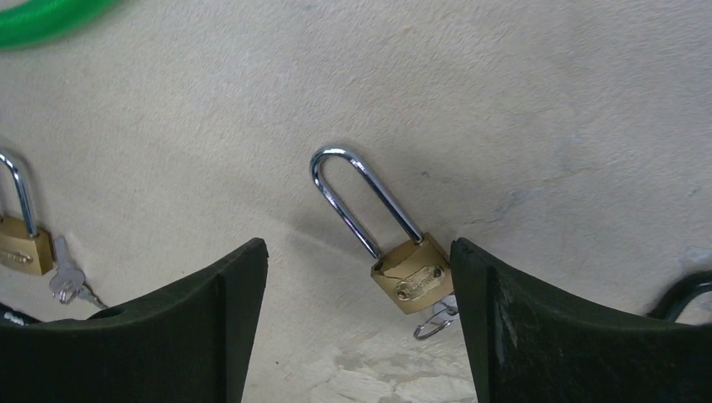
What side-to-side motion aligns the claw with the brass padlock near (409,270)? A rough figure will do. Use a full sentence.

To line the gripper up with the brass padlock near (409,270), it needs to move 0.02 meters right.

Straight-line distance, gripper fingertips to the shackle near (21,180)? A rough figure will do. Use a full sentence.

Measured at the fingertips, my distance to the shackle near (21,180) is 0.17 meters.

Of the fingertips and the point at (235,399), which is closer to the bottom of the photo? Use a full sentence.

The point at (235,399) is closer to the bottom edge than the fingertips.

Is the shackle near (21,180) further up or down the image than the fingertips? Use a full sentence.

In the image, the shackle near (21,180) appears further up.

